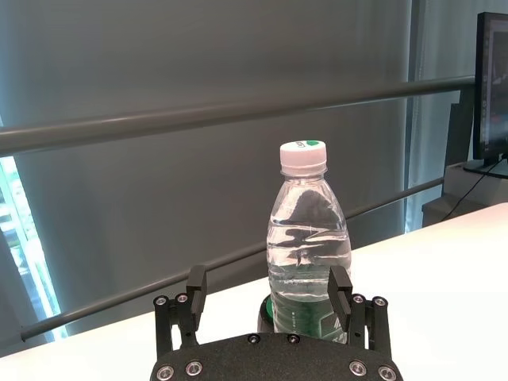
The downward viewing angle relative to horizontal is 17 deg.
